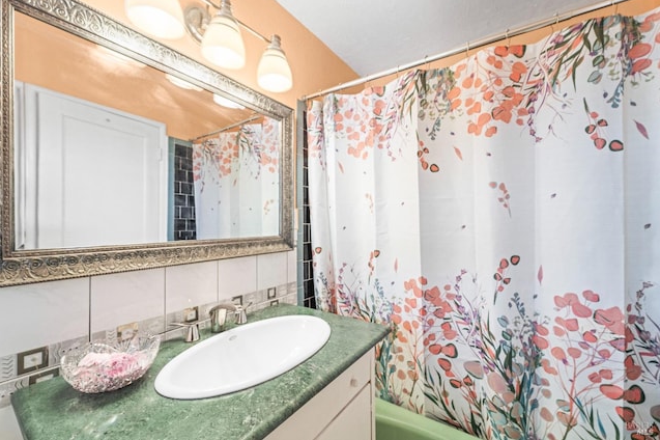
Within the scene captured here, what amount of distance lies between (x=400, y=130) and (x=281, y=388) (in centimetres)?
113

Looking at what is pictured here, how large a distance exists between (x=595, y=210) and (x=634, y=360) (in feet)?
1.72

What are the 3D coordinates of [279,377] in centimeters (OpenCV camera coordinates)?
(-13, 41, 70)

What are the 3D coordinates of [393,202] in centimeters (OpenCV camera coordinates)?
(31, -8, 128)

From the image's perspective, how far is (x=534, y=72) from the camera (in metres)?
1.01

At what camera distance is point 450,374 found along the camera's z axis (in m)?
1.18

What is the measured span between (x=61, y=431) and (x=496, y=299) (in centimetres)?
131

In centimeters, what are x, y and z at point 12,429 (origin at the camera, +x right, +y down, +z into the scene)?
(-75, 49, 62)

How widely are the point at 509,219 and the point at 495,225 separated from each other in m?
0.05

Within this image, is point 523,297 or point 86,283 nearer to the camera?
point 86,283

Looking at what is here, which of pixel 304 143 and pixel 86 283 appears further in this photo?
pixel 304 143

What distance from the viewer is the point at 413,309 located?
48.6 inches

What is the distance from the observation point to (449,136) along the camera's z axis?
1.17m

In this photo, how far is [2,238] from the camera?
0.61 meters

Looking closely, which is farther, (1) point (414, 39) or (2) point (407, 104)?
(1) point (414, 39)

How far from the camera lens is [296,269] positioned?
58.2 inches

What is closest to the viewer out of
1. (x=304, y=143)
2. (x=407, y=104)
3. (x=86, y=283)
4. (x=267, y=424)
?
(x=267, y=424)

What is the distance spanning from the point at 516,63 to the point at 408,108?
1.38 feet

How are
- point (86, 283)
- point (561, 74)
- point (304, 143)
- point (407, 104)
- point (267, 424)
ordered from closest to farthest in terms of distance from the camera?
point (267, 424) < point (86, 283) < point (561, 74) < point (407, 104) < point (304, 143)

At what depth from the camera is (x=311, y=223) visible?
1.53 m

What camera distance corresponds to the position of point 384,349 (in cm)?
134

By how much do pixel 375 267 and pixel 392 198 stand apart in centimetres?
35

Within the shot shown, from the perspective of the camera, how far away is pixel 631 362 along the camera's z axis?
896mm
